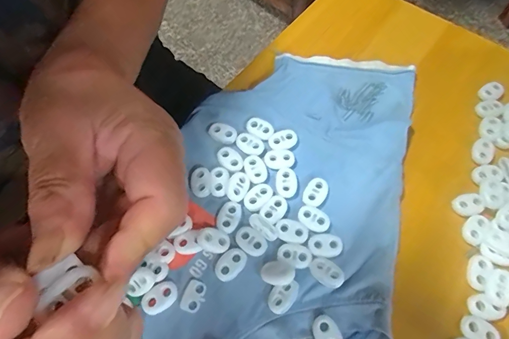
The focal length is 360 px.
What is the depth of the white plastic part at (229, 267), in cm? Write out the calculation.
Endpoints: (243, 251), (218, 278)
Actual size ~ 2.4 cm
Size in the image = sqrt((243 - 218)**2 + (278 - 251)**2) = 37 px
Depth = focal length * actual size / size in the image = 360 * 2.4 / 37 = 23.4 cm
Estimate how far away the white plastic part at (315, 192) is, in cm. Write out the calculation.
Endpoints: (323, 179), (308, 205)
Actual size ~ 2.1 cm
Size in the image = sqrt((323 - 308)**2 + (205 - 179)**2) = 30 px
Depth = focal length * actual size / size in the image = 360 * 2.1 / 30 = 25.2 cm
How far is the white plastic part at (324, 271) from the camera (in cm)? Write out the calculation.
Endpoints: (312, 260), (341, 284)
Actual size ~ 2.4 cm
Size in the image = sqrt((341 - 312)**2 + (284 - 260)**2) = 38 px
Depth = focal length * actual size / size in the image = 360 * 2.4 / 38 = 22.7 cm
